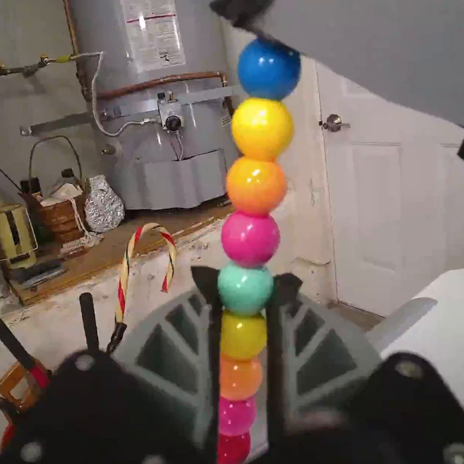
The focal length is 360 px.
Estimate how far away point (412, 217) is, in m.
1.319
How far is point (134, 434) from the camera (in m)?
0.063
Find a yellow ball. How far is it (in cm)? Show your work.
Pixel: (259, 130)
Edges: (231, 125), (293, 134)
Span in pixels = √((293 - 231)² + (134 - 125)²) = 63 px
True span ≈ 1.7 cm
Distance from the camera = focal length × true span / span in pixels = 360 × 1.7 / 63 = 9.7 cm
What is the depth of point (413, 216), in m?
1.313
